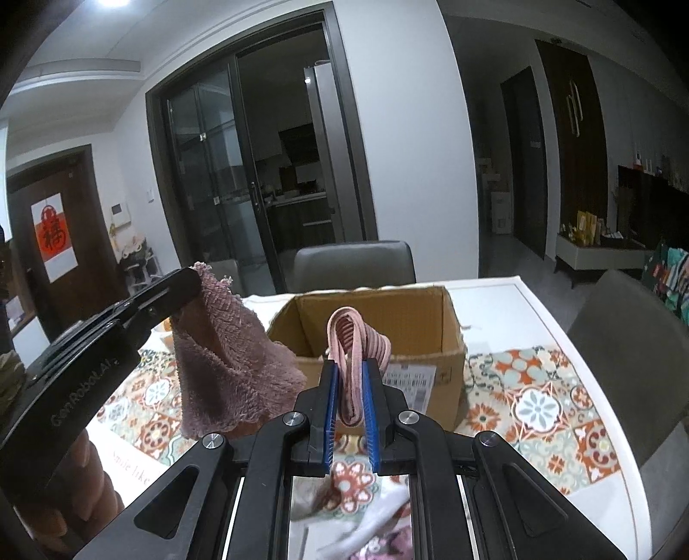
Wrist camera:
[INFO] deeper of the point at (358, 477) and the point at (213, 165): The point at (213, 165)
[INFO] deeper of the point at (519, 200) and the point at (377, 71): The point at (519, 200)
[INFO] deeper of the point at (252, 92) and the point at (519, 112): The point at (252, 92)
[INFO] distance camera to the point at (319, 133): 1.5 meters
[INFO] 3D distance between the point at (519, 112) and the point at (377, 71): 2.3 meters
